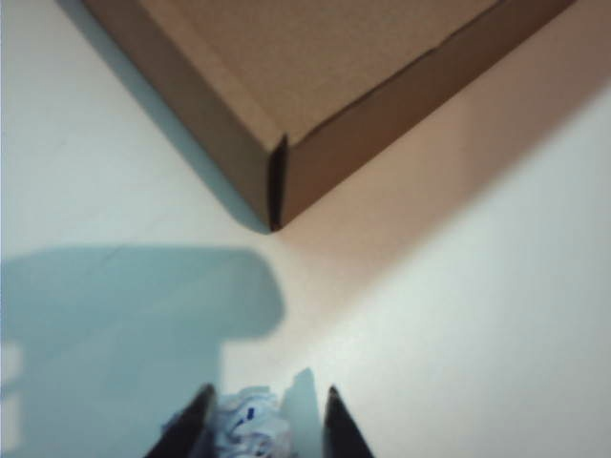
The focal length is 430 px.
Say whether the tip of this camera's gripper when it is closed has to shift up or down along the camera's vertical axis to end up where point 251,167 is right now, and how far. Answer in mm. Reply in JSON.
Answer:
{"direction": "up", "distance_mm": 51}

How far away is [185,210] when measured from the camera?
0.440 ft

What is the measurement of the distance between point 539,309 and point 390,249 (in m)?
0.051

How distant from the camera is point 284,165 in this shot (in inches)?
3.21

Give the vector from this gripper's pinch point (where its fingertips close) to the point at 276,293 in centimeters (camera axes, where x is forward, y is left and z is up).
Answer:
(3.7, 0.2, 1.9)

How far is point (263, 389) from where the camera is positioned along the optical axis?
125 mm

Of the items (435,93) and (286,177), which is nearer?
(286,177)

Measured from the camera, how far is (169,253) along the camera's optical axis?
13.1 centimetres

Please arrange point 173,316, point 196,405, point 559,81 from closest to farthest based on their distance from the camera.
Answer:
1. point 196,405
2. point 173,316
3. point 559,81

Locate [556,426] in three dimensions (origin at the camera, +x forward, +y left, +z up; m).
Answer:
(0.132, -0.073, -0.059)

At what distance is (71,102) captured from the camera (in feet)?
0.452

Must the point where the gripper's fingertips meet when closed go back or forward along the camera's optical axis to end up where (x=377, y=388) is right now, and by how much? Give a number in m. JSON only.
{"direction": "forward", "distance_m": 0.034}

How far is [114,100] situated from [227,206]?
0.165 ft

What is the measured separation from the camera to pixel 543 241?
0.472 ft

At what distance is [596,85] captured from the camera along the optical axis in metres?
0.159

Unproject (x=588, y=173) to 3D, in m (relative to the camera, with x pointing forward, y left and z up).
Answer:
(0.151, -0.095, 0.020)

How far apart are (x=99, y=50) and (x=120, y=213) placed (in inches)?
2.21

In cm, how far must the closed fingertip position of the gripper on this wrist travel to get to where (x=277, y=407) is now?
3.2

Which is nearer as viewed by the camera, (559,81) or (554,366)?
(554,366)

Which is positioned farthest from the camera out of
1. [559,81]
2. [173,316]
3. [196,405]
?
[559,81]

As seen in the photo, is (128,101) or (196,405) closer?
(196,405)

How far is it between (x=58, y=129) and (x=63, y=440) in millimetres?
91

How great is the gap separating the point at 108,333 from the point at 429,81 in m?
0.111

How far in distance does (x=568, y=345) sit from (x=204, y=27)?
0.158 m

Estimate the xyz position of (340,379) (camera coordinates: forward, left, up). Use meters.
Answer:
(0.128, -0.008, -0.044)

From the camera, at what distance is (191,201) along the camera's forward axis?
135 mm

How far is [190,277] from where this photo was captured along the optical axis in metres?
0.130
